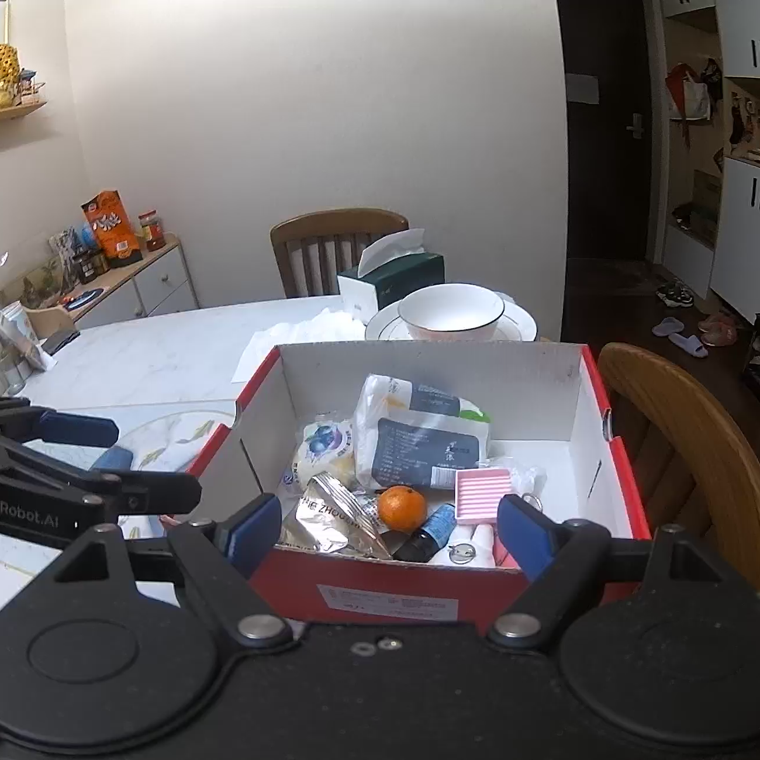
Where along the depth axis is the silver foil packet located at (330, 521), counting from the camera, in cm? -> 28.8
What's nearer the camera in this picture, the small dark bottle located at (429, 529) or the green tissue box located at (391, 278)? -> small dark bottle
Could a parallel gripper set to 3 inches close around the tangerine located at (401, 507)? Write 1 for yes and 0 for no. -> 1
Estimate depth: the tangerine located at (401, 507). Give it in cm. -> 30.7
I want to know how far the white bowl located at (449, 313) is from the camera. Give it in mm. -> 495
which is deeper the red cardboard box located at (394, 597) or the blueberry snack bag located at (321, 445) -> blueberry snack bag
